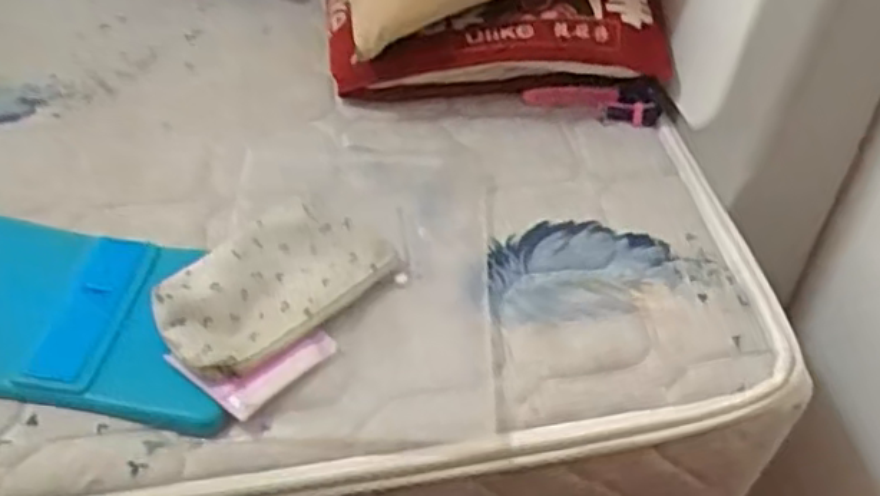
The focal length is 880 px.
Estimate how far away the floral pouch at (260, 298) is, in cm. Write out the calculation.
Opposite edges: (173, 355), (368, 227)
Physical span: about 19.3 cm
Span in pixels = sqrt((368 - 173)^2 + (355 - 227)^2) = 233 px
Depth = focal length * physical span / span in pixels = 880 * 19.3 / 233 = 72.9 cm
